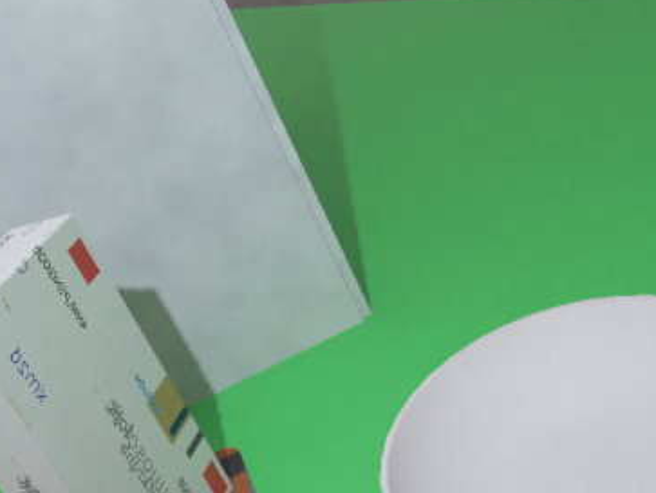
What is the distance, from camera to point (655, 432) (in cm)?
42.2

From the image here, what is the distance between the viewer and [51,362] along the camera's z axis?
414mm

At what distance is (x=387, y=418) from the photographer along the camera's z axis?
0.514m

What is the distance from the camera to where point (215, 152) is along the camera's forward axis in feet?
1.809

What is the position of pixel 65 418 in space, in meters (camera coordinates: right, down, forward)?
(-0.113, 0.074, 0.415)

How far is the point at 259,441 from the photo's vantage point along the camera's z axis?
21.39 inches

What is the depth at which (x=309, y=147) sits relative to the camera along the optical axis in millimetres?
932

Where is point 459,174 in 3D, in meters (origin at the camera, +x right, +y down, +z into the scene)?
(0.100, -0.055, 0.740)

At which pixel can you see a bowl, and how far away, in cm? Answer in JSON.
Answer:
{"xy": [593, 445], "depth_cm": 43.1}

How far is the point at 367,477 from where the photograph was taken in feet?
1.573

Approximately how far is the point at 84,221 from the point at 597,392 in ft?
0.959

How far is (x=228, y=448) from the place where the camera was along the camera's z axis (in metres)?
0.546

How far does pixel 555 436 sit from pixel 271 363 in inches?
8.43

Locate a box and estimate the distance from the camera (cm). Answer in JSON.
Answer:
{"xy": [73, 418], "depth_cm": 41.9}
